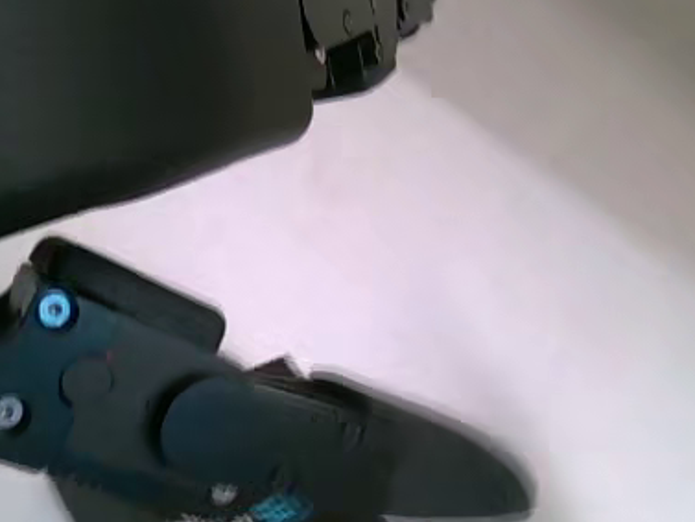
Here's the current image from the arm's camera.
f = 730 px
Depth to the spot at pixel (487, 187), please.
=> 42.7 cm
How far away from the viewer does the spot at pixel (520, 198) sit?
=> 43.6 cm
Report the point-to-point distance between the spot at pixel (487, 187) and the spot at pixel (161, 240).
=> 20.4 cm
